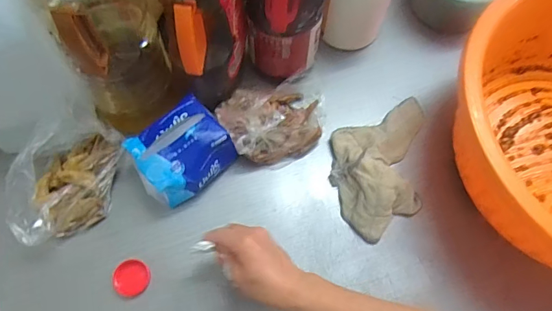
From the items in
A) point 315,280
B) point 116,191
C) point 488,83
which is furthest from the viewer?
point 488,83

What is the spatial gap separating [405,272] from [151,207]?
347 mm

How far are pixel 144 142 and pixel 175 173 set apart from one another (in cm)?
6.1

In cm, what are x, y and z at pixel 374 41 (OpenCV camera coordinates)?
(16.5, -19.0, 67.8)

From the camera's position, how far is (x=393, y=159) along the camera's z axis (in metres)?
0.582

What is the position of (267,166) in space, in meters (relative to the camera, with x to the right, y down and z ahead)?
(-0.012, 0.016, 0.584)

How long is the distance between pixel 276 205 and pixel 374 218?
0.133 m

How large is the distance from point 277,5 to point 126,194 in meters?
0.321

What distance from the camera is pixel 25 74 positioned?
1.489 feet

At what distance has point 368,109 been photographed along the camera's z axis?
24.62 inches

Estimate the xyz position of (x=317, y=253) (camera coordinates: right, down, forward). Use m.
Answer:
(0.055, 0.129, 0.536)

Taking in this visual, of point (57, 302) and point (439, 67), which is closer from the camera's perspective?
point (57, 302)

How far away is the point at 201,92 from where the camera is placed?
1.858 feet

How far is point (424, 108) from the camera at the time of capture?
622mm

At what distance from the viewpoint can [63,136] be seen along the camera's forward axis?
1.799 ft

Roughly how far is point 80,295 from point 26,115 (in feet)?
0.757

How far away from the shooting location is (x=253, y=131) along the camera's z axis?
0.544m

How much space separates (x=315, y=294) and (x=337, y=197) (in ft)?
0.608

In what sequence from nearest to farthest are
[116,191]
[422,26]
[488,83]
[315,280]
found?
1. [315,280]
2. [116,191]
3. [488,83]
4. [422,26]

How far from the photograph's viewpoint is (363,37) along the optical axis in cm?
64.1

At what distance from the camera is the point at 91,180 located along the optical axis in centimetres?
53.0

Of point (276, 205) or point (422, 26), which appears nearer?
point (276, 205)
